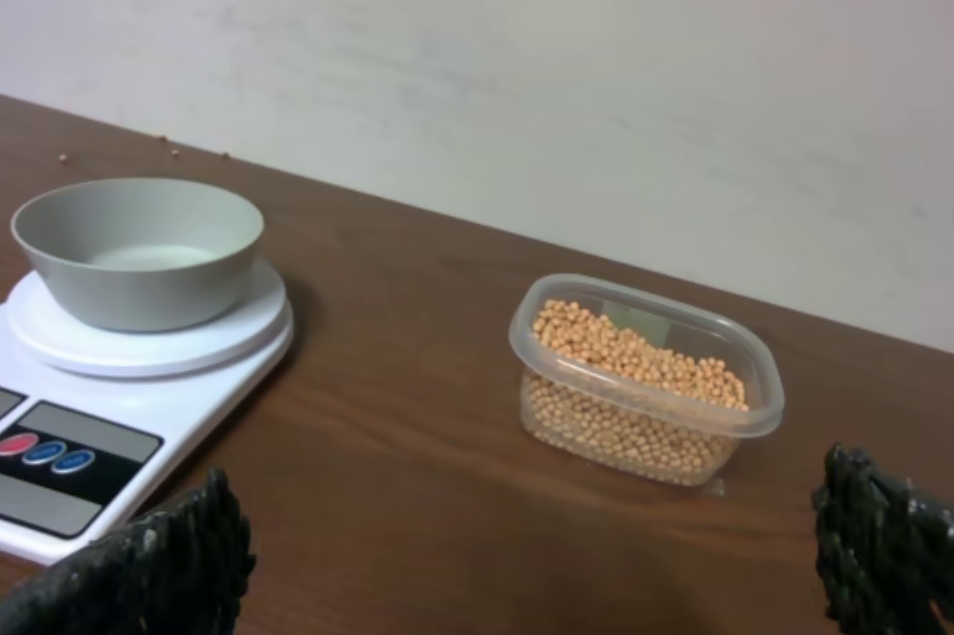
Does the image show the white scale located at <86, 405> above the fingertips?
Yes.
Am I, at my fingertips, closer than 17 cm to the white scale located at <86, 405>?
No.
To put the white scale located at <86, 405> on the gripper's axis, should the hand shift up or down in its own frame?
Down.
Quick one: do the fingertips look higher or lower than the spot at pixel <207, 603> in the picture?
Higher.
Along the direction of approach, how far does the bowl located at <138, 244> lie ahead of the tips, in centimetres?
27.6 cm.
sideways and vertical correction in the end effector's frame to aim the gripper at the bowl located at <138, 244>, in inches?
9.5 in to the left, then 1.5 in down.
